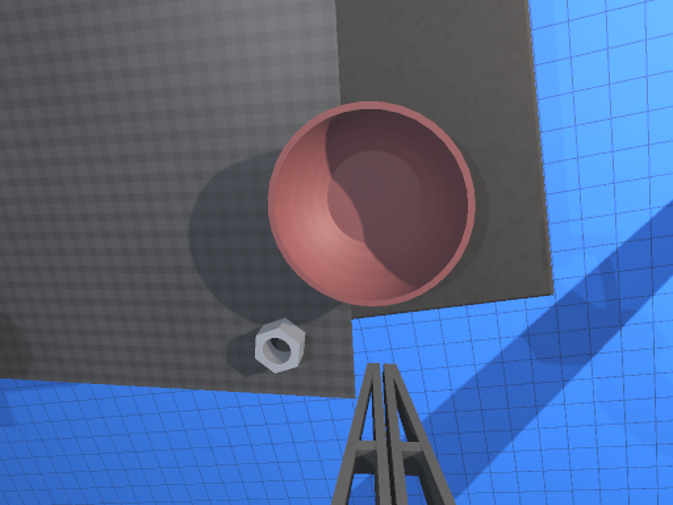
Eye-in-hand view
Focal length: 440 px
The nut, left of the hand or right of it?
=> Left.
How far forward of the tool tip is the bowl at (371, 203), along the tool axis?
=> 12.1 cm.
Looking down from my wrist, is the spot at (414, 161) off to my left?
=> Nope.
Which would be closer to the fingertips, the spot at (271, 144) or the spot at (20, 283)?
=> The spot at (271, 144).
